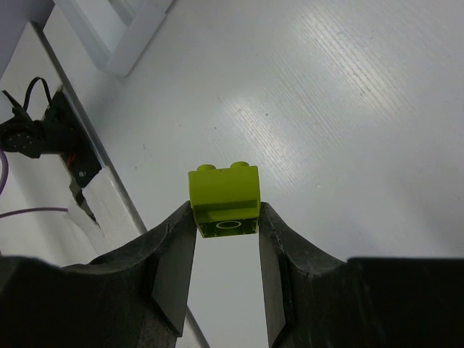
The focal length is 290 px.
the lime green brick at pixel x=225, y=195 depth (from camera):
13 centimetres.
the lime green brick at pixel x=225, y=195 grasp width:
3 centimetres.
